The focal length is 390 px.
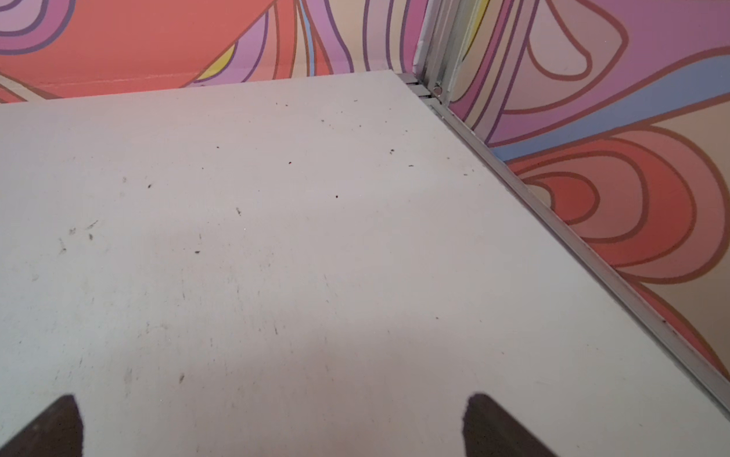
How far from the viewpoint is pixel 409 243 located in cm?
27.2

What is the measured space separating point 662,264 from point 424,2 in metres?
0.31

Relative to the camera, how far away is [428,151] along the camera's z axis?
1.149 ft

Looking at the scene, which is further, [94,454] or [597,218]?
[597,218]

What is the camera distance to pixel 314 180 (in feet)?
0.98

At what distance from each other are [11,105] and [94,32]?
10.2 cm

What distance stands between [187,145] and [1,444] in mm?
220

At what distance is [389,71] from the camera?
0.45 m

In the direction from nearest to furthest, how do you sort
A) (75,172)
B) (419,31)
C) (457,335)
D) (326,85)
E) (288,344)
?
1. (288,344)
2. (457,335)
3. (75,172)
4. (326,85)
5. (419,31)

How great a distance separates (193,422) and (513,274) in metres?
0.20

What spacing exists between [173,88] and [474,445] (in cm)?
40.9

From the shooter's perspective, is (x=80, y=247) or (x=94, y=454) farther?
(x=80, y=247)

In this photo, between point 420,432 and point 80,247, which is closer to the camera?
point 420,432

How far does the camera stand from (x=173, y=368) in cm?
18.3

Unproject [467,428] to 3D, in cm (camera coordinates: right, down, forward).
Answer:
(2.3, 4.4, 10.5)

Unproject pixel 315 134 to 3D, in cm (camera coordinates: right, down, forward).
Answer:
(-4.6, -7.9, 34.3)

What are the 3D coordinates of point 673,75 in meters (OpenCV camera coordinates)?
(0.181, -0.088, 0.276)

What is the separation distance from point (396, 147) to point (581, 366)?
0.19m

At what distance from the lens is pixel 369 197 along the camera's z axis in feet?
0.97

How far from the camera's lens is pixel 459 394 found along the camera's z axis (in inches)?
8.22

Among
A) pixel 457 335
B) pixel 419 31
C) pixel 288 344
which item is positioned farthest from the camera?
pixel 419 31

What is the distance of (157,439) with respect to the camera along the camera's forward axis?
6.42 inches

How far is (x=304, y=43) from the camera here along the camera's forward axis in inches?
16.26
